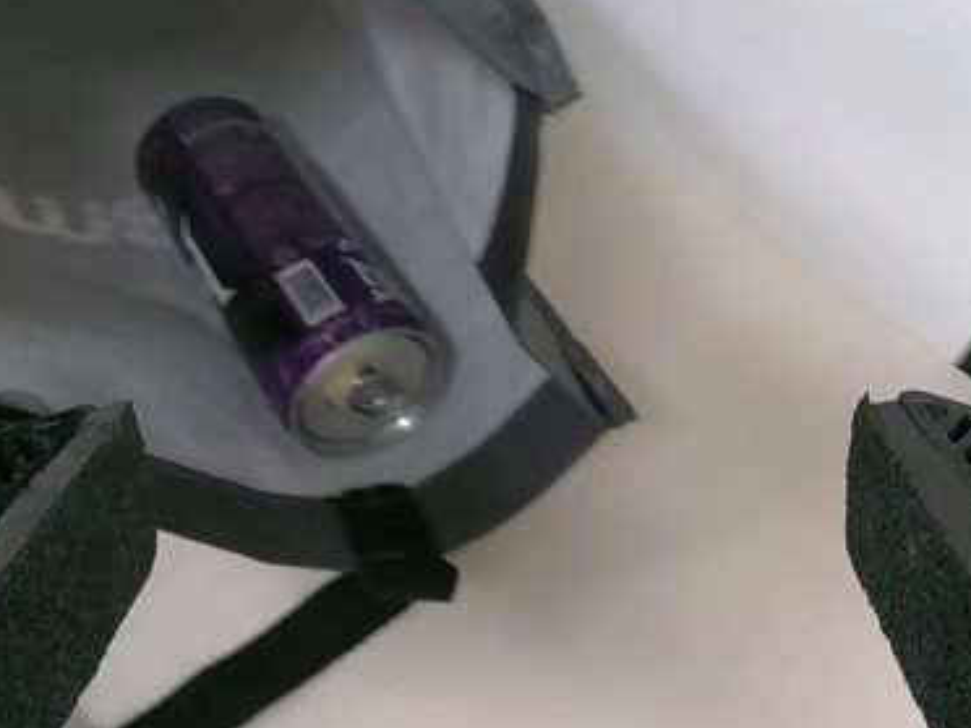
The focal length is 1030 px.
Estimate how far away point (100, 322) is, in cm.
35.4
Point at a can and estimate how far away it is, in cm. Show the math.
Location: (343, 356)
Edges: (225, 314), (351, 230)
Apparent span = sqrt((351 - 225)^2 + (314 - 230)^2) = 151 px
True span: about 5.0 cm
Distance from the camera = focal length * true span / apparent span = 1030 * 5.0 / 151 = 34.1 cm
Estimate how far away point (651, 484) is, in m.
0.399
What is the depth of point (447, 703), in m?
0.340
